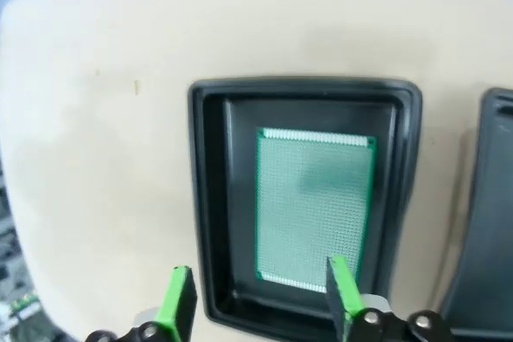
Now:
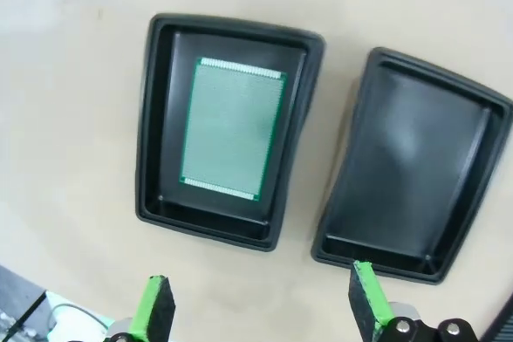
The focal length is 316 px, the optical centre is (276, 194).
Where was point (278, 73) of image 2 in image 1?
[365, 139]
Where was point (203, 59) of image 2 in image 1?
[265, 131]
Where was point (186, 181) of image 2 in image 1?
[263, 276]
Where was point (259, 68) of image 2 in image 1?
[339, 135]
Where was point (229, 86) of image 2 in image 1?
[303, 162]
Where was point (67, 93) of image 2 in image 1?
[116, 177]
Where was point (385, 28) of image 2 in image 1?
[490, 58]
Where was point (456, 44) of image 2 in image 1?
out of view
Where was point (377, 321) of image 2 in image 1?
on the gripper
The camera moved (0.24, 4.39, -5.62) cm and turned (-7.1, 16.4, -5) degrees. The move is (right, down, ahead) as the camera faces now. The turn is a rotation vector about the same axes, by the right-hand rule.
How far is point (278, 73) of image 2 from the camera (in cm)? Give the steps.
In image 1: (365, 139)
Lens distortion: too large to triangulate
Estimated depth ≈ 24.8 cm
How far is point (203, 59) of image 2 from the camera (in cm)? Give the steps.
In image 1: (265, 131)
Lens distortion: too large to triangulate
Estimated depth ≈ 24.9 cm
